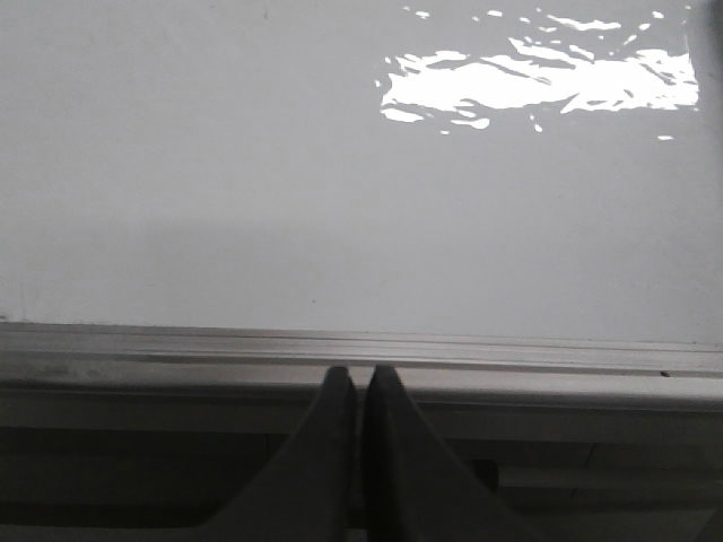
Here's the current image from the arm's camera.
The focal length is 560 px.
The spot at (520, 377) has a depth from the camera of eighteen centimetres.
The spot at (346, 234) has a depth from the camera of nineteen centimetres.
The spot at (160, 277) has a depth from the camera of nineteen centimetres.
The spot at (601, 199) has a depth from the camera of nineteen centimetres.
